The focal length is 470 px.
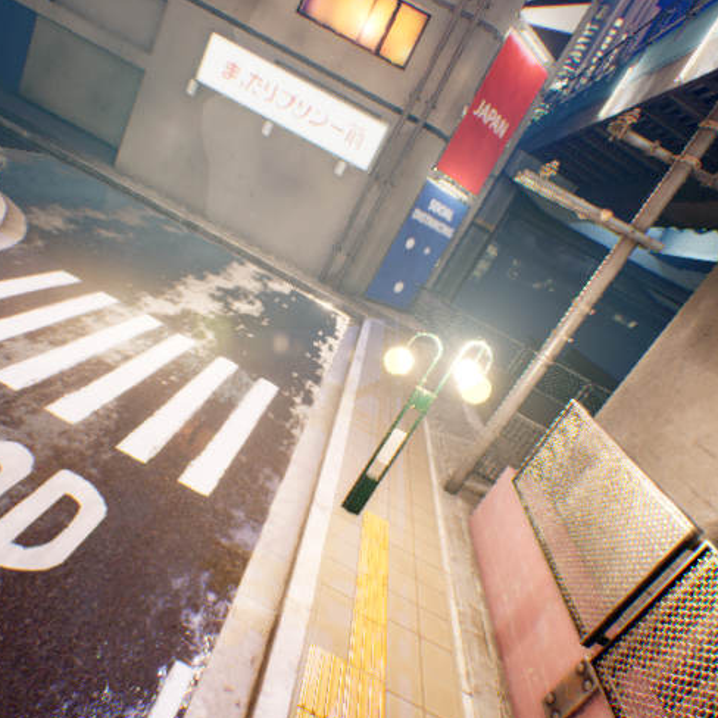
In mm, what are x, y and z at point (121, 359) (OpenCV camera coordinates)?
(-3196, 8, 6056)

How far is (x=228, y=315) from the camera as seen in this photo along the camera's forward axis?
945 centimetres

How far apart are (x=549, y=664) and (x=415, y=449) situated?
4022 mm

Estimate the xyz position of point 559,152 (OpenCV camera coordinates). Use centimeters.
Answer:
(983, -1027, 2407)

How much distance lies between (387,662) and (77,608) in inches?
95.3

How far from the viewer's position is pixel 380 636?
13.4 feet

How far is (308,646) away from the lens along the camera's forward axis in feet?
11.9

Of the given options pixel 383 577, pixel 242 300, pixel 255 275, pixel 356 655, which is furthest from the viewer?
pixel 255 275

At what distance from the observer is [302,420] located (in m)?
7.20

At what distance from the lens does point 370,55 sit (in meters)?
14.1

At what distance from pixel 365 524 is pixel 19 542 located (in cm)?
331

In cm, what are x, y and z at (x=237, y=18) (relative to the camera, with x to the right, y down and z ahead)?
(-376, -1046, 1398)

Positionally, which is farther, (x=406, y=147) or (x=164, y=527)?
(x=406, y=147)

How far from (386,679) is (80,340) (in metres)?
5.24

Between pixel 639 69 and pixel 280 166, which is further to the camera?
pixel 639 69

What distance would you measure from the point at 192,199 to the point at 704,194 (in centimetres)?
1680

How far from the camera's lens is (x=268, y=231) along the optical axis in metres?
15.8

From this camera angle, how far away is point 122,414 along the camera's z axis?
5.13m

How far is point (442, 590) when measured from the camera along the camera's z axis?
200 inches

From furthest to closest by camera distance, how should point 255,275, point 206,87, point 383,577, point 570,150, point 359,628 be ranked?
point 570,150, point 206,87, point 255,275, point 383,577, point 359,628

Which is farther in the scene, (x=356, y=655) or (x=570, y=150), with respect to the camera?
(x=570, y=150)

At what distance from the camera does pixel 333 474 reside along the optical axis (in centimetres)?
592

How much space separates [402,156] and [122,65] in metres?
13.2
